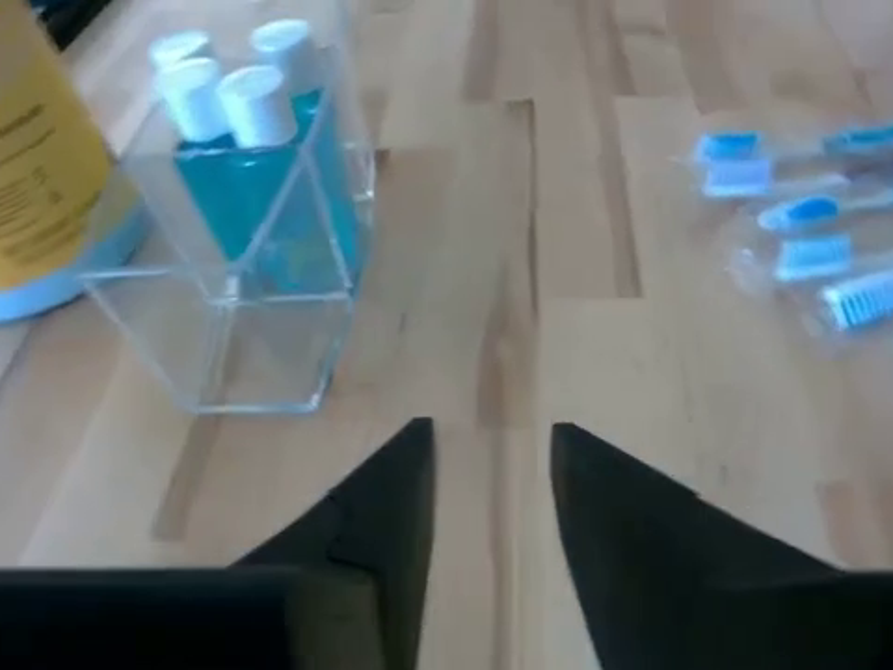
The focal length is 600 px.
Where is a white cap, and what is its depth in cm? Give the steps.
Pixel: (253, 95)
Opposite edges: (245, 67), (267, 146)
Size in the image = √((267 − 245)² + (146 − 67)²) = 82 px
Real size ≈ 2.8 cm
Distance from the camera = focal length × real size ÷ size in the image = 600 × 2.8 ÷ 82 = 20.5 cm
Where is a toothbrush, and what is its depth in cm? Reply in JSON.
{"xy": [802, 213], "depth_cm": 25.4}
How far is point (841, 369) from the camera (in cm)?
21.8
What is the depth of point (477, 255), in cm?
27.4
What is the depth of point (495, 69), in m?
0.375
